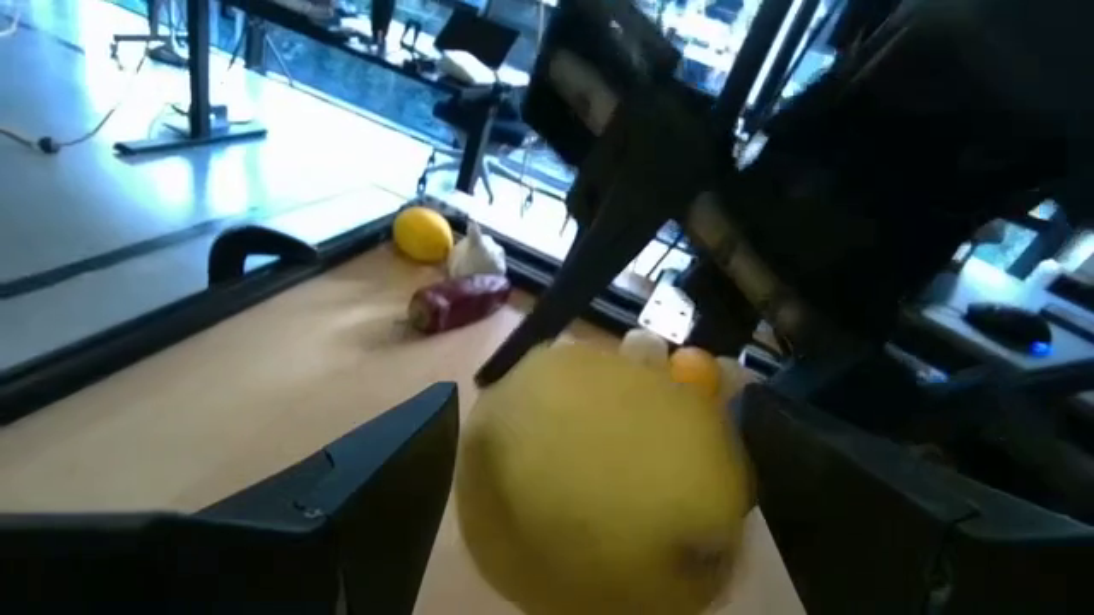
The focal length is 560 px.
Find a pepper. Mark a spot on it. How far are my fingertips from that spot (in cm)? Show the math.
Where the fingertips would meet: pixel (603, 409), depth ≈ 11.0 cm
Pepper: pixel (453, 301), depth ≈ 47.9 cm
Ahead = object depth - fingertip depth = 47.9 - 11.0 = 36.9 cm
Right of the fingertips ≈ -9.5 cm
Down from the fingertips ≈ -2.9 cm
Straight-line distance = sqrt(ahead^2 + right^2 + down^2) = sqrt(36.9^2 + (-9.5)^2 + (-2.9)^2) = 38.2 cm
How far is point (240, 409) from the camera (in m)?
0.353
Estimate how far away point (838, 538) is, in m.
0.075
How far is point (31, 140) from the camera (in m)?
2.084
